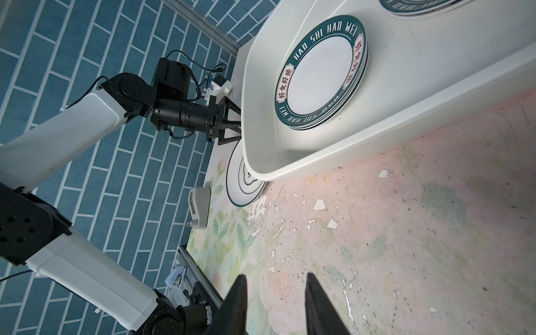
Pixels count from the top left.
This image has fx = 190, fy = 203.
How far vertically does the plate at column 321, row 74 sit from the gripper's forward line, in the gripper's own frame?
That's 3.3 inches up, gripper frame.
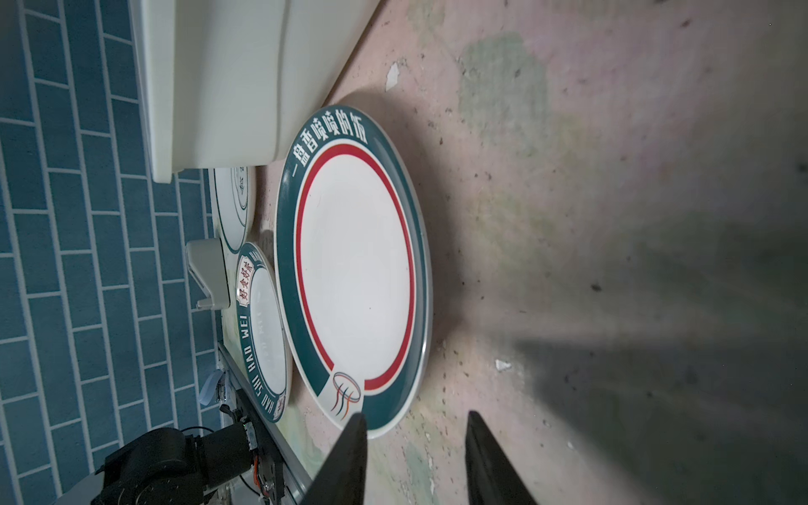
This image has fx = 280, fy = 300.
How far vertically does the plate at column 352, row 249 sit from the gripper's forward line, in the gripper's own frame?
That's 0.6 inches up, gripper frame.
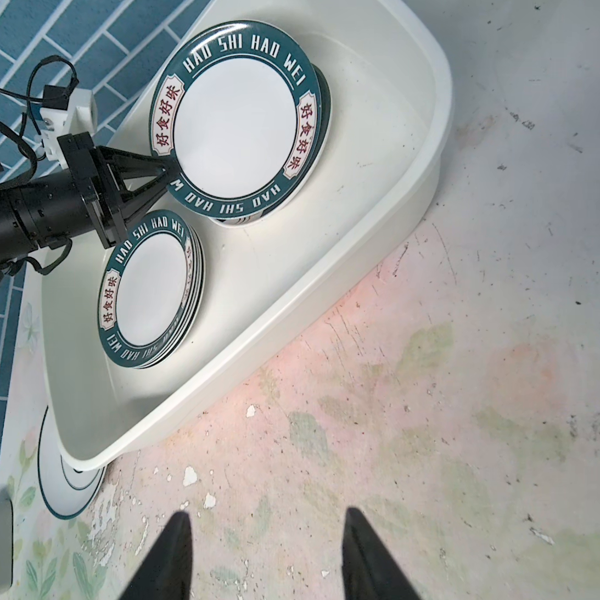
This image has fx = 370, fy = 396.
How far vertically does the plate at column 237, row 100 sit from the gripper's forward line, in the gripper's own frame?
That's 3.9 inches up, gripper frame.
